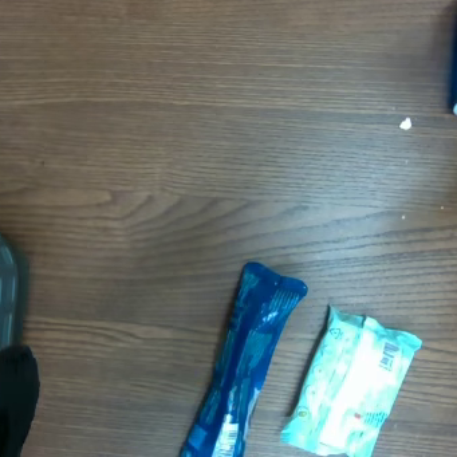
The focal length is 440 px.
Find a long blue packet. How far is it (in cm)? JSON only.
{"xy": [272, 294], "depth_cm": 37.7}
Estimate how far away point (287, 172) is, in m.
0.41
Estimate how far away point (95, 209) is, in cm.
41.7
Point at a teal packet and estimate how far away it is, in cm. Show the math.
Location: (363, 355)
Edge pixels: (308, 372), (392, 405)
Size in the image = √((392 − 308)² + (405 − 372)²) = 90 px
Real size ≈ 7.5 cm
Distance = focal length × real size ÷ size in the image = 440 × 7.5 ÷ 90 = 36.7 cm
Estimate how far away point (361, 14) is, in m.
0.42
